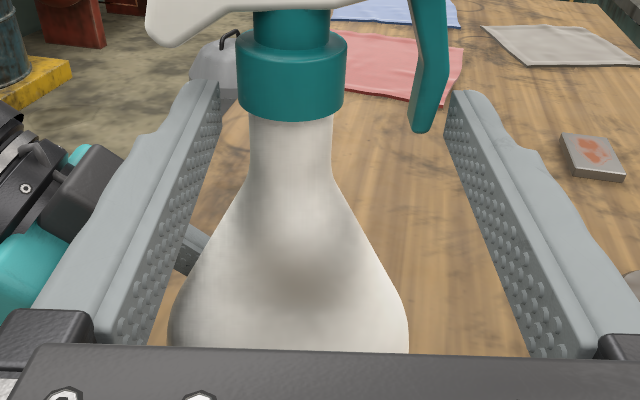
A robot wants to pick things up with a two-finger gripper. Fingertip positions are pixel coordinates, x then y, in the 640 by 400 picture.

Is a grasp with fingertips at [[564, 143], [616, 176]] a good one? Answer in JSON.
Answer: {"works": false, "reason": "too_narrow"}

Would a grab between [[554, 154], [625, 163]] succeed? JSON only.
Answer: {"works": true}

